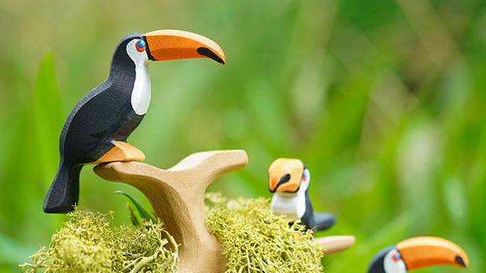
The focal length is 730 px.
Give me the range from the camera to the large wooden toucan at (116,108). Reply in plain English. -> The large wooden toucan at (116,108) sits about 0.291 meters away.
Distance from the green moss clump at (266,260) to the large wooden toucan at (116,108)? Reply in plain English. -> Around 0.086 meters.
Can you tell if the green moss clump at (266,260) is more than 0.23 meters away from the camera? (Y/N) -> Y
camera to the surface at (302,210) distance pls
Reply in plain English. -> I'd estimate 0.329 meters.
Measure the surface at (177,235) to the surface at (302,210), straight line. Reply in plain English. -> Close to 0.059 meters.
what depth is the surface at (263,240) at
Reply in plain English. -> The camera is 0.305 meters from the surface at (263,240).
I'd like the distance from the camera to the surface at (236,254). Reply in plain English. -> The depth is 0.299 meters.
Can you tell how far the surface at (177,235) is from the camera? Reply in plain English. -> It's about 0.309 meters away.
